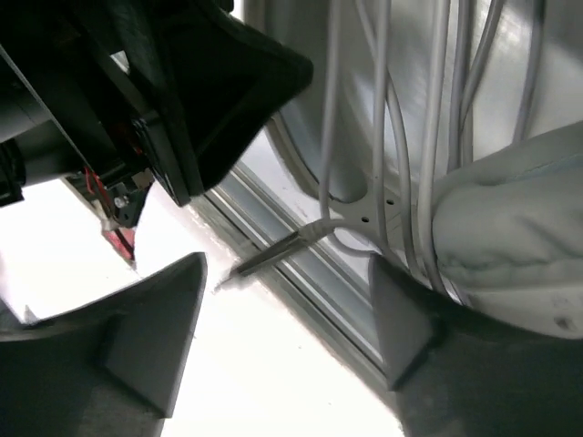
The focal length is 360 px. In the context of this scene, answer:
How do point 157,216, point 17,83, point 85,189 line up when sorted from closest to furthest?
1. point 17,83
2. point 157,216
3. point 85,189

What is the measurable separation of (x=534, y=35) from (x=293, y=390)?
0.297 meters

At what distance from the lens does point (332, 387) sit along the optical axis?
28.1cm

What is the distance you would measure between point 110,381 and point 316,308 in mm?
210

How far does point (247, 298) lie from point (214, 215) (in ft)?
0.245

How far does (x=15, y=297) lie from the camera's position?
677 mm

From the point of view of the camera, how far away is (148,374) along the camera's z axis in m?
0.096

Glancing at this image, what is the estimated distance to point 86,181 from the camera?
1.185 ft

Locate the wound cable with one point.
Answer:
(383, 109)

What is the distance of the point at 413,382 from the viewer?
0.309ft

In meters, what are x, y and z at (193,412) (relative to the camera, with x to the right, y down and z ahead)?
(-0.129, 0.240, 0.432)

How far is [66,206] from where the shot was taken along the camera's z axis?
1.402ft

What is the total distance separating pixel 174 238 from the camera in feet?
1.050

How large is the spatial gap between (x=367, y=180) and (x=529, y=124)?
0.085 metres

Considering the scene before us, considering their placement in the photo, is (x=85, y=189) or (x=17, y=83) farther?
(x=85, y=189)

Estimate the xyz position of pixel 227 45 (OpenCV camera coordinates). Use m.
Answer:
(-0.024, -0.058, 0.120)

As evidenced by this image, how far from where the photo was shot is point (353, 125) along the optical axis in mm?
203
